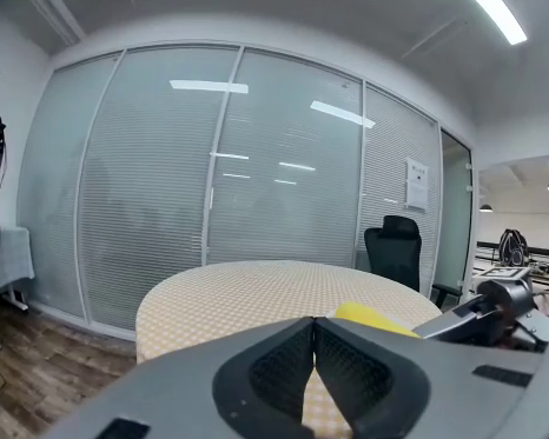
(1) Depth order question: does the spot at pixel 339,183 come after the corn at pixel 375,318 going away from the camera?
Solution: Yes.
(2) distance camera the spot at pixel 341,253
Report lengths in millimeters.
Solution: 1235 mm.
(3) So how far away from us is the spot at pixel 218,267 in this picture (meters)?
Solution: 0.825 m.
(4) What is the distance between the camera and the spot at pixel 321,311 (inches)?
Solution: 17.3 in.
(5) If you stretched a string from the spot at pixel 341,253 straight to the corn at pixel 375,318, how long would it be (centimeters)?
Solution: 118.9 cm.
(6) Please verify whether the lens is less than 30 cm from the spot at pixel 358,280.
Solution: No.
